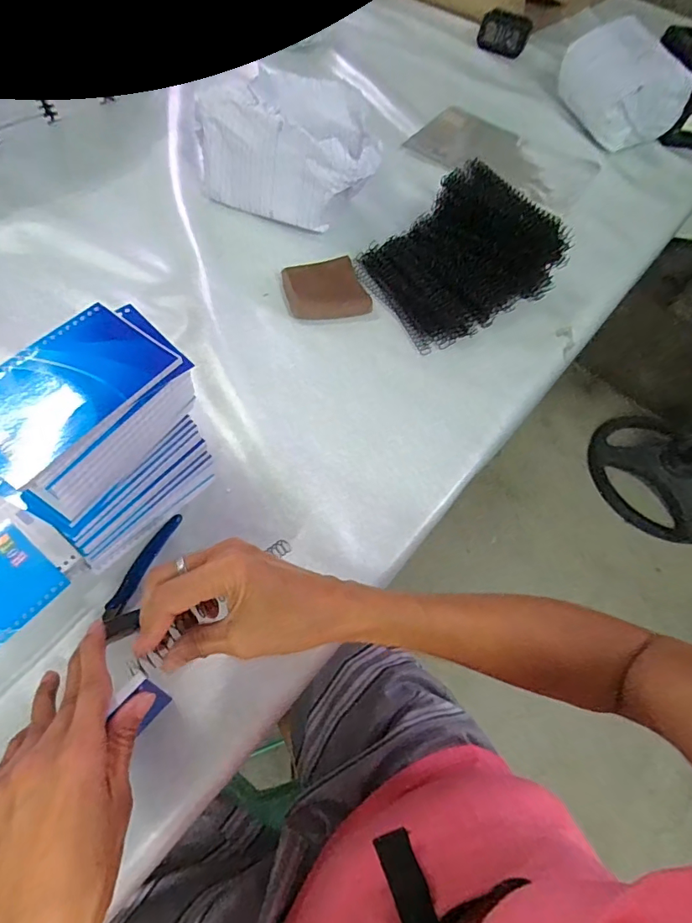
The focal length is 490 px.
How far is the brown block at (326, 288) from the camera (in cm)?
56.2
